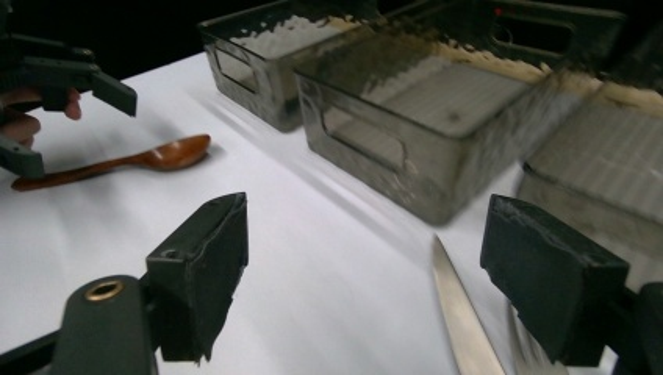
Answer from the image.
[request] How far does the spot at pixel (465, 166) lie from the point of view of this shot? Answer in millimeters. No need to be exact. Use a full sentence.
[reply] Measured from the camera, the spot at pixel (465, 166) is 204 mm away.
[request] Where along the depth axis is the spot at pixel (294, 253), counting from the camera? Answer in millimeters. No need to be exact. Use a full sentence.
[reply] Along the camera's viewing axis, the spot at pixel (294, 253) is 231 mm out.
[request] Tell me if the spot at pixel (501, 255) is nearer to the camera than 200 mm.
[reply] Yes.
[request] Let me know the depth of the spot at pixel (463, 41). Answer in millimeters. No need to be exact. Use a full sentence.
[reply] Along the camera's viewing axis, the spot at pixel (463, 41) is 412 mm out.
